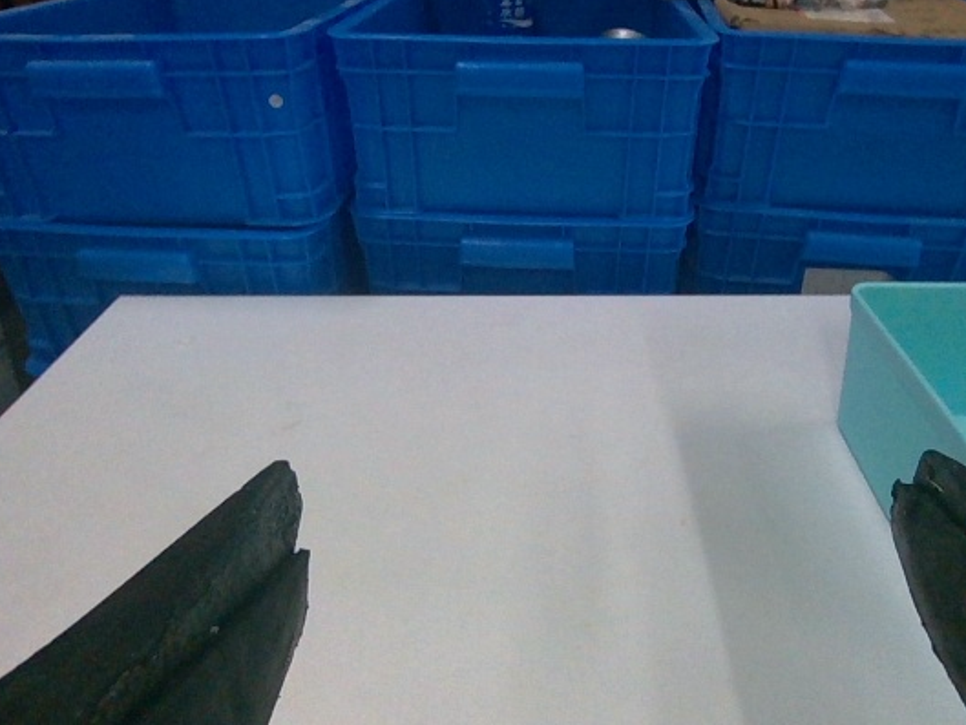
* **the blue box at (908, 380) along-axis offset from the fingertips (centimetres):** 23.3
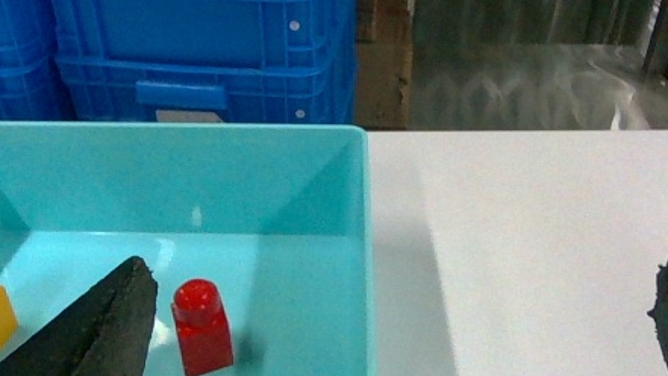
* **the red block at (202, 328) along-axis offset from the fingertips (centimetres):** 17.7
